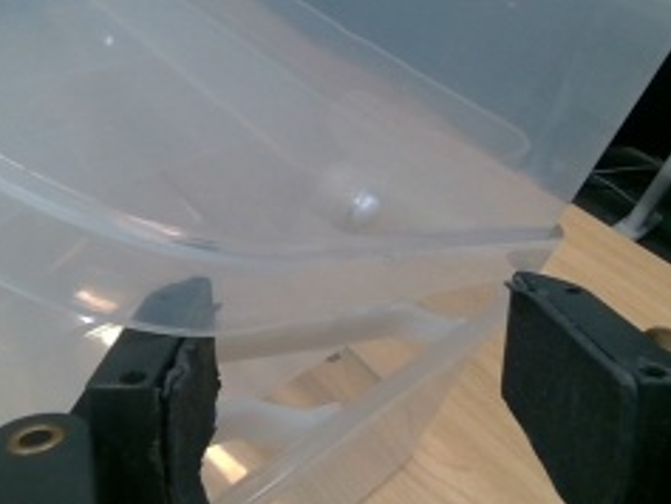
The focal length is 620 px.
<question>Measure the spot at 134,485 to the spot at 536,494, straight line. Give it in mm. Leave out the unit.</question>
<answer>234</answer>
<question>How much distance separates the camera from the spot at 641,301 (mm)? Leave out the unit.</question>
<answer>380</answer>
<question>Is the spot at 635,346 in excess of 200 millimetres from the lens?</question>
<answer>no</answer>
